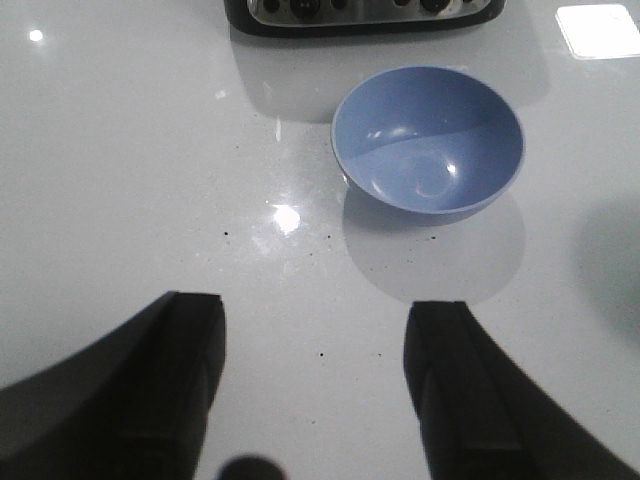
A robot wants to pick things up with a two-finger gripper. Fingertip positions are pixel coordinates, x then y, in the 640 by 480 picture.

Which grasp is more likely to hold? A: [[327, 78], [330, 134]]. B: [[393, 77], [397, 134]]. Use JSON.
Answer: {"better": "B", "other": "finger_hits_object"}

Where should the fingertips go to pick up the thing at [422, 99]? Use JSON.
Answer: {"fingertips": [[446, 171], [530, 214]]}

